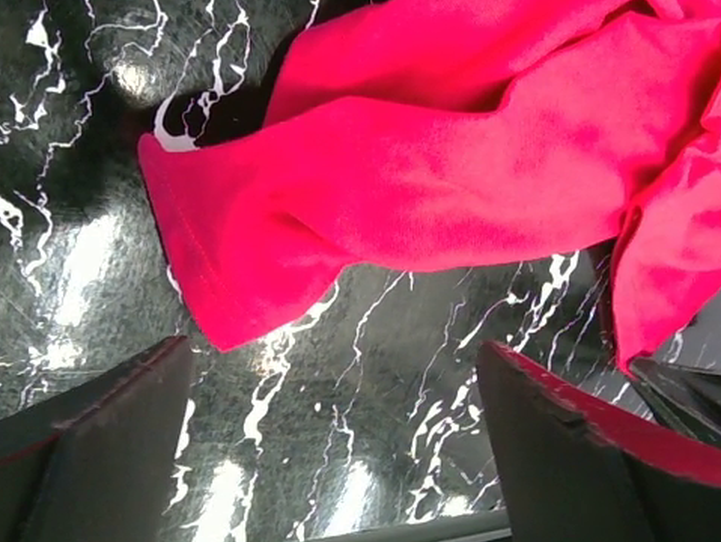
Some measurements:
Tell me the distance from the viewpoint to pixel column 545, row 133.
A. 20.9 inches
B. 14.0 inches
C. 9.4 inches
C
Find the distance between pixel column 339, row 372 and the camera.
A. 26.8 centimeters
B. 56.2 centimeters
A
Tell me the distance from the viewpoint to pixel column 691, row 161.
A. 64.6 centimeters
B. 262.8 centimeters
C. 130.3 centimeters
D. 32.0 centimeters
D
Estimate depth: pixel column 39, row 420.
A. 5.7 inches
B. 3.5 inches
B
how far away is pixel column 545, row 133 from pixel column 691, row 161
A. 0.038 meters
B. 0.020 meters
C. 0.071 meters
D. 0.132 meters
D
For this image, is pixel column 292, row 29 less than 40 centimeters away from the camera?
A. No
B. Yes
B
